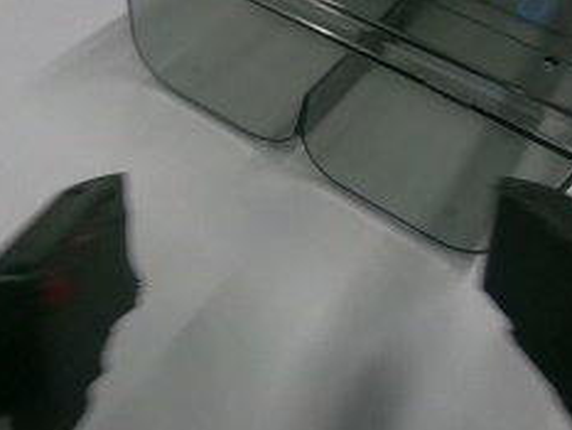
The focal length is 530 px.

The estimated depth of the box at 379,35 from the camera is 11 centimeters.
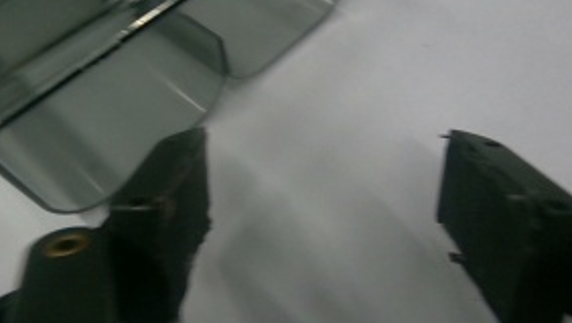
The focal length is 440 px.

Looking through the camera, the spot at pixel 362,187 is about 12 centimeters away.
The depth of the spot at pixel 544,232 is 7 centimeters.
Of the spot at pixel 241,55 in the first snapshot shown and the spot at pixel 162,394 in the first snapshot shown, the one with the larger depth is the spot at pixel 241,55 in the first snapshot shown.
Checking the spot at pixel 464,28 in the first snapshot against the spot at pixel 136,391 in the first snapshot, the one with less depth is the spot at pixel 136,391 in the first snapshot.
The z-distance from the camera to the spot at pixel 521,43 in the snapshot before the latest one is 20 centimeters.
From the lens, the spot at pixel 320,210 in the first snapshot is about 15 centimeters away.
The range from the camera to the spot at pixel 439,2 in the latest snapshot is 16 centimeters.
